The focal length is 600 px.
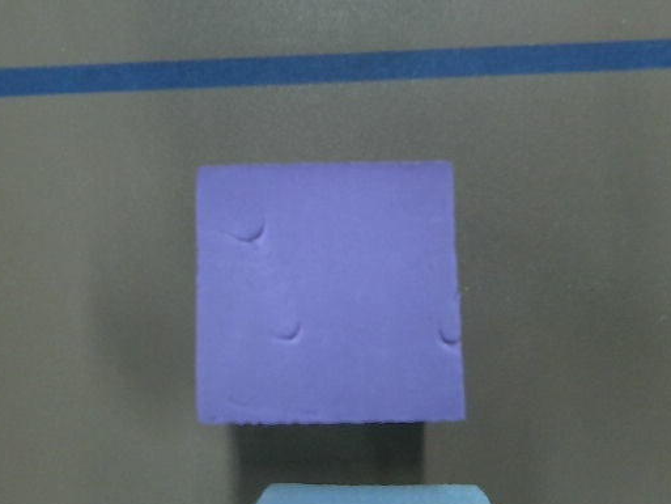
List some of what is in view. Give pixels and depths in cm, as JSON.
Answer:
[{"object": "purple block", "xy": [328, 291], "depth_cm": 14.1}]

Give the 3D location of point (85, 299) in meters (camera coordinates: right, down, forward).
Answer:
(-0.084, 0.016, 0.202)

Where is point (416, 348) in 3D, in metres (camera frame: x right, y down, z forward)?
(0.019, 0.022, 0.140)

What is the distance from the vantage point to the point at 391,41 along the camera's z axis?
0.670 ft

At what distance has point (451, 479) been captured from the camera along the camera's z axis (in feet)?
0.656

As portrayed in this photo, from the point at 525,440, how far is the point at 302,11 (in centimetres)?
16.2

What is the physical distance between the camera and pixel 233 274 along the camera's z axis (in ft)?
0.464

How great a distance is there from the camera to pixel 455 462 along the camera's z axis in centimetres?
20.0

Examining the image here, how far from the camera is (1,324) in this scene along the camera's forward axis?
20.1 centimetres

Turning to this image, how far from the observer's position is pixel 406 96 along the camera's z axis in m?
0.204

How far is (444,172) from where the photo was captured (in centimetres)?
14.3

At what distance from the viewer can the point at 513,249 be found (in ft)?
0.664

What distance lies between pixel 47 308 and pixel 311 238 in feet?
0.366

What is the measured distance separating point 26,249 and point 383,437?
135mm
